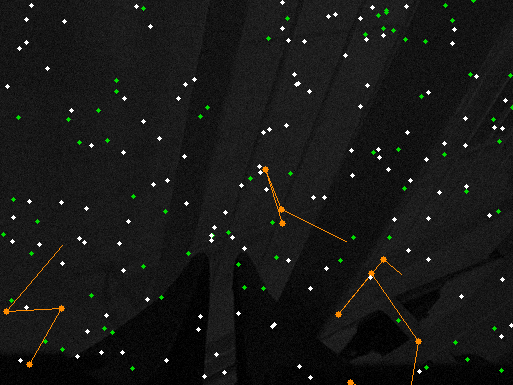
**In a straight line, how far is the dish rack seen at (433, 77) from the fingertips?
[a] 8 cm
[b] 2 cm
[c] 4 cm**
a

